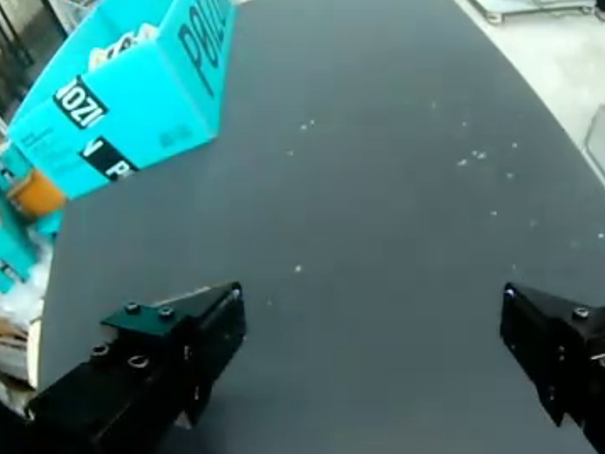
The point at (99, 9) and the point at (351, 112): which one is nearer to the camera?
Answer:
The point at (351, 112)
The point at (410, 297) and the point at (87, 222): which one is nearer to the camera?
Answer:
The point at (410, 297)
Range to the point at (387, 83)?
Answer:
15.4 inches
Estimate the real-world distance between the point at (95, 144) and the point at (99, 9).
Answer:
16.0 inches
If I'm looking through this camera, how far away is the point at (182, 166)?
Answer:
16.9 inches
Compute the depth of the point at (95, 144) in camera coordinates.
Answer:
15.9 inches
